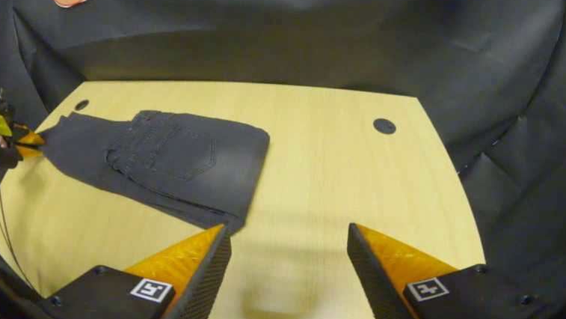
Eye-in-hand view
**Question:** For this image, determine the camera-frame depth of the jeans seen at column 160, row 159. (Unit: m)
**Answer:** 0.390 meters

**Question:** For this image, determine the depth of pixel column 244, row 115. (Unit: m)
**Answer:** 0.533 meters

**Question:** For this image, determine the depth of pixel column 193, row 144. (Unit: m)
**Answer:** 0.413 meters

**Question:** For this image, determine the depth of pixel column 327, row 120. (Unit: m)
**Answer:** 0.528 meters

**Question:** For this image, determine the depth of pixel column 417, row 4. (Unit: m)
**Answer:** 0.343 meters

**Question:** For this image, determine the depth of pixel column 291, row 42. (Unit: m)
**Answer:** 0.487 meters

